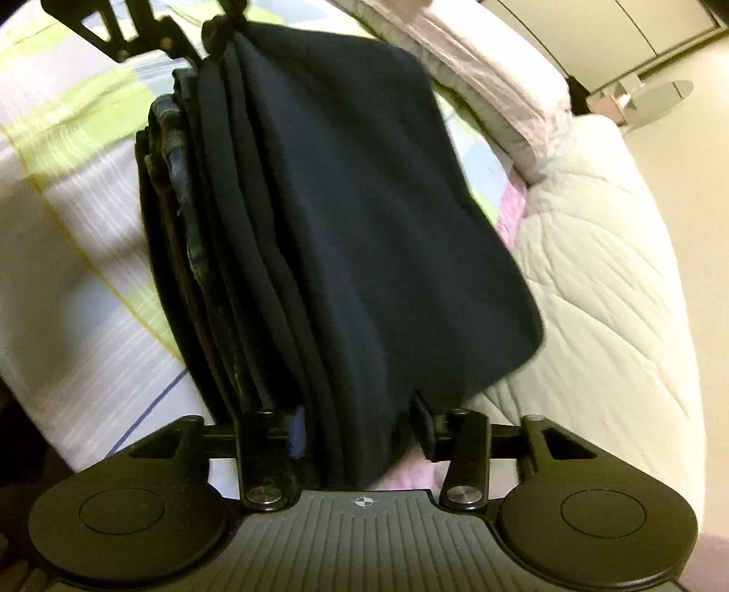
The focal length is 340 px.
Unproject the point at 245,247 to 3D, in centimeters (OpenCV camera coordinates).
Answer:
(-4.4, -2.5, 11.5)

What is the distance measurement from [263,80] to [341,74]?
0.200 ft

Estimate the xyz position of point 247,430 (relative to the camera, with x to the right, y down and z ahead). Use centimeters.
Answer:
(-3.2, 3.0, 8.3)

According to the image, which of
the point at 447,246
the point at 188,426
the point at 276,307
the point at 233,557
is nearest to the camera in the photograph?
the point at 233,557

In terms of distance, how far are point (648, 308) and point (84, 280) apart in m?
0.54

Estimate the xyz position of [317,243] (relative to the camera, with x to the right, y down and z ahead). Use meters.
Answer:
(-0.019, -0.028, 0.127)

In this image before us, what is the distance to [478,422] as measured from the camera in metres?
0.09

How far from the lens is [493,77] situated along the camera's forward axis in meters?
0.55

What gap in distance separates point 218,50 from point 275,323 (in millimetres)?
153

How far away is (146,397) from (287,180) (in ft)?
0.53

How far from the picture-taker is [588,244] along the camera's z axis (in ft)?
1.44

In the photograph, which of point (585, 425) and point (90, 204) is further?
point (585, 425)

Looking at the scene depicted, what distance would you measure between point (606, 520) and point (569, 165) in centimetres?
80.0

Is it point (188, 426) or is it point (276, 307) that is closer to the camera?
point (188, 426)

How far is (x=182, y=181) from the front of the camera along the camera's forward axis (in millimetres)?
127

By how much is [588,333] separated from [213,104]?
0.39 meters

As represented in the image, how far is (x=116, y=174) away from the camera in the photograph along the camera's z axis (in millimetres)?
206

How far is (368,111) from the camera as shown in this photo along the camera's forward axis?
174mm

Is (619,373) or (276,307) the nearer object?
(276,307)

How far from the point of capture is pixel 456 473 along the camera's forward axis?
0.214 ft

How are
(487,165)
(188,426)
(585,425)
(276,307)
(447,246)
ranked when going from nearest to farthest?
1. (188,426)
2. (276,307)
3. (447,246)
4. (585,425)
5. (487,165)

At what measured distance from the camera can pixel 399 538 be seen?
46 millimetres

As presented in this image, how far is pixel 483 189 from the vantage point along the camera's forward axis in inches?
21.53
